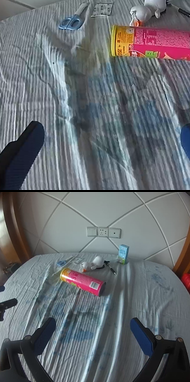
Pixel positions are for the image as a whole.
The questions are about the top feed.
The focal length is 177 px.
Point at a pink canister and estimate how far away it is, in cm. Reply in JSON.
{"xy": [159, 48], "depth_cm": 34.2}
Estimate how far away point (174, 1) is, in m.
0.52
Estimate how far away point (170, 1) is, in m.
0.52
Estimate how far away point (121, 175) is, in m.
0.26
